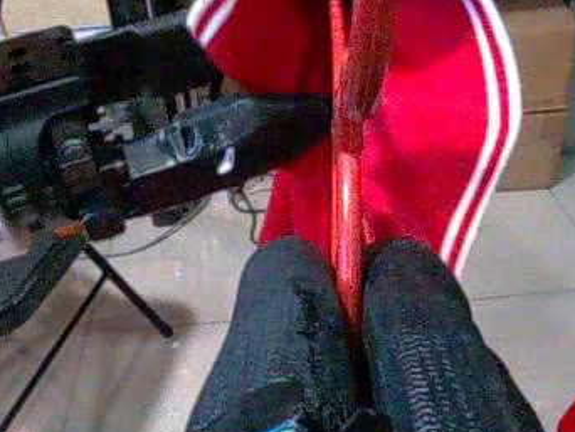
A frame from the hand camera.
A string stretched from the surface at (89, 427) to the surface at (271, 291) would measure 1.16 m.
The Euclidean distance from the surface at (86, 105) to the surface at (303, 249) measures 0.14 m.
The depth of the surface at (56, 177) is 0.20 m.
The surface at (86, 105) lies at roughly 0.20 m from the camera.
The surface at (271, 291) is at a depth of 0.08 m.
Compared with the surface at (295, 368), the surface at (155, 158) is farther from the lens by 0.13 m.
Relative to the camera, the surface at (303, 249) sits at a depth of 0.09 m.
